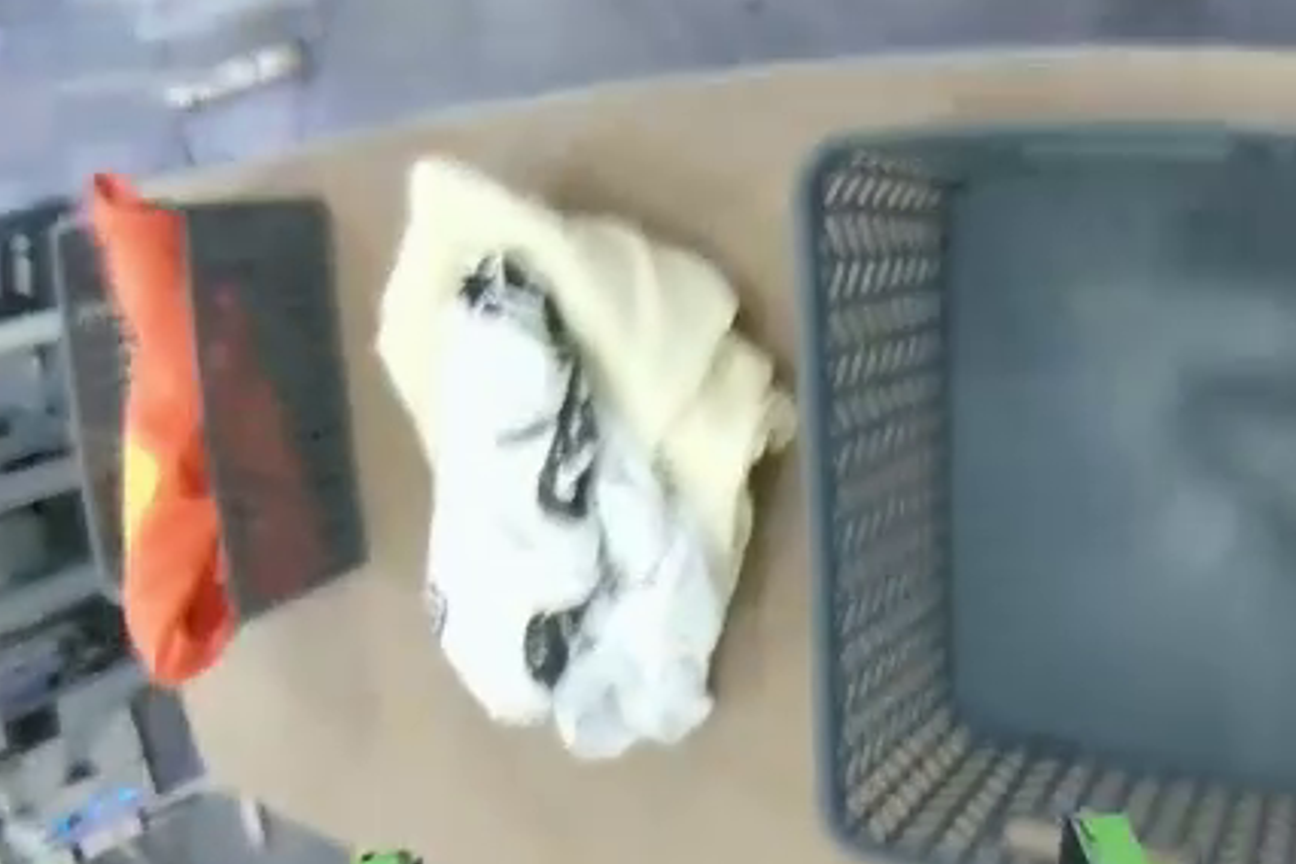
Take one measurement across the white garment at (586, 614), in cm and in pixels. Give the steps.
Real span ≈ 23.8 cm
Edges: (442, 393), (668, 740)
Apparent span = √((668 - 442)² + (740 - 393)²) = 414 px
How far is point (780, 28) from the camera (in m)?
1.392
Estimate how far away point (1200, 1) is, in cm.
112.6
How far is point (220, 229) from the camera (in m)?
0.609
